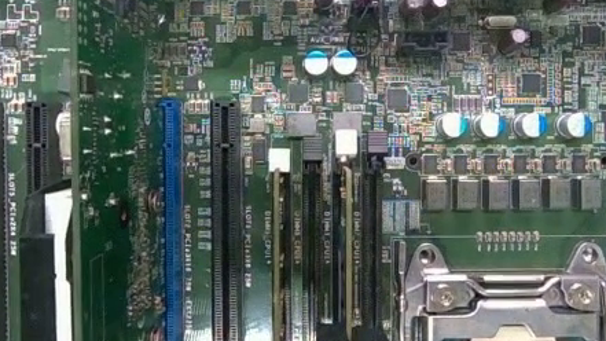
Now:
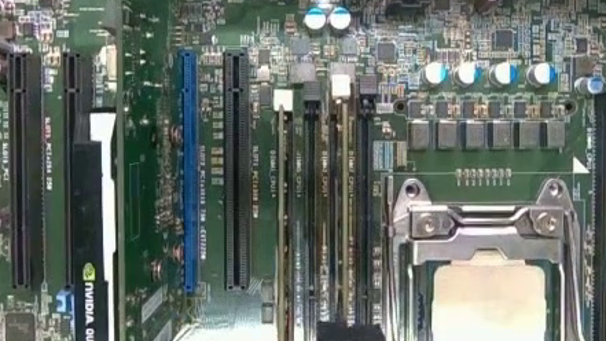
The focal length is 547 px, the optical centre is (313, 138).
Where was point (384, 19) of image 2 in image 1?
[394, 62]
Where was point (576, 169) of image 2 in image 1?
out of view
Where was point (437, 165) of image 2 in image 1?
[455, 228]
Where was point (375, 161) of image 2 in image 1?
[385, 223]
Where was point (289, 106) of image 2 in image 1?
[285, 165]
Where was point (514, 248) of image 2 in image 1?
[543, 323]
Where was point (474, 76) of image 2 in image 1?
[498, 128]
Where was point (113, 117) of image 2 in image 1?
[70, 202]
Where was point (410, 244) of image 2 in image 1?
[424, 318]
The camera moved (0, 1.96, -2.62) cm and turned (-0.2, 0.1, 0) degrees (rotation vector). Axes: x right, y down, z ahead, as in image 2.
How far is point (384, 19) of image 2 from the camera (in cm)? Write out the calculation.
Match in image 1: (394, 62)
Lens distortion: small
Without the rotation = (394, 62) rotated by (0.2, -0.1, 0) degrees = (393, 60)
Disparity in y = 60 − 19 = 41 px
Pixels from centre = 60 − 138 = -78 px
Depth = (focal length × move down − pixels from centre × move ahead) ÷ disparity = (547 × 1.96 − (-78) × (-2.62)) ÷ 41 = (1072.12 − 204.36) ÷ 41 = 867.76 ÷ 41 = 21.2 cm
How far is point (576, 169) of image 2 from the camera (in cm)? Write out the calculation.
Match in image 1: out of view, so can't triangulate
Depth by eye ≈ 21.3 cm
